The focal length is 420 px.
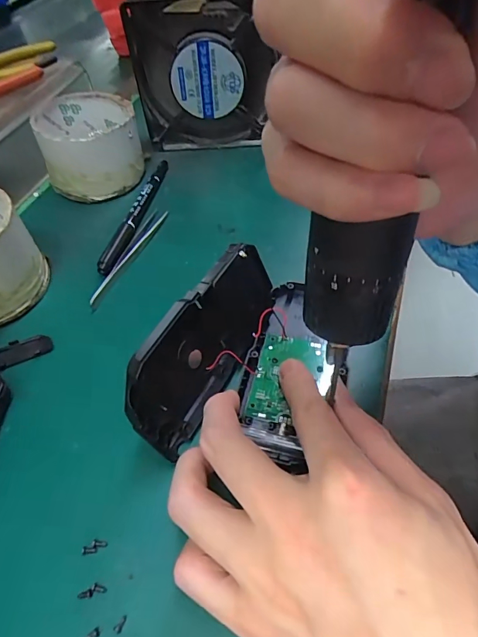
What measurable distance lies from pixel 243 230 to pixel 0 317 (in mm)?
183

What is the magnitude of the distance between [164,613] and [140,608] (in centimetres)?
1.1

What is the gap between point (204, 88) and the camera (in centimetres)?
35.1

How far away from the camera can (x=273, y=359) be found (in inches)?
9.55

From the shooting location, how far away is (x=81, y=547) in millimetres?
195

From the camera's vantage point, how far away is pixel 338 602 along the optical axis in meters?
0.140

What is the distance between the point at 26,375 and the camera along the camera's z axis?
25.4 centimetres

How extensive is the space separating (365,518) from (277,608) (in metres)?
0.047

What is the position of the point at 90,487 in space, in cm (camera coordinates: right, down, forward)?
(-7.5, 8.5, 20.9)

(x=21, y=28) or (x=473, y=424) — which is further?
(x=21, y=28)

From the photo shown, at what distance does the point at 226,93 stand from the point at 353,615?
0.366m

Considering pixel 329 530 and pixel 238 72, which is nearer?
pixel 329 530

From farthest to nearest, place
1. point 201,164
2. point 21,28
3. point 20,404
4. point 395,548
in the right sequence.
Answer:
point 21,28
point 201,164
point 20,404
point 395,548

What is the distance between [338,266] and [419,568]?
0.103 metres

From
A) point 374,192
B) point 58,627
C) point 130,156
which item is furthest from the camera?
point 130,156

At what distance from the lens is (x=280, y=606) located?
0.149 m

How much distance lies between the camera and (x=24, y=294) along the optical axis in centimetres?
27.7

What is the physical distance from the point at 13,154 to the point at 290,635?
0.473 m

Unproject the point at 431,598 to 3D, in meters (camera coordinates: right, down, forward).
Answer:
(0.062, 0.091, 0.134)

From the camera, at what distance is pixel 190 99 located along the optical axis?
0.358 m

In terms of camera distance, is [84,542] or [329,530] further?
[84,542]

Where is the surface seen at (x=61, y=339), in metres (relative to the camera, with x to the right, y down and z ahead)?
(-0.116, 0.014, 0.270)

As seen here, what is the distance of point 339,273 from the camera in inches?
5.47
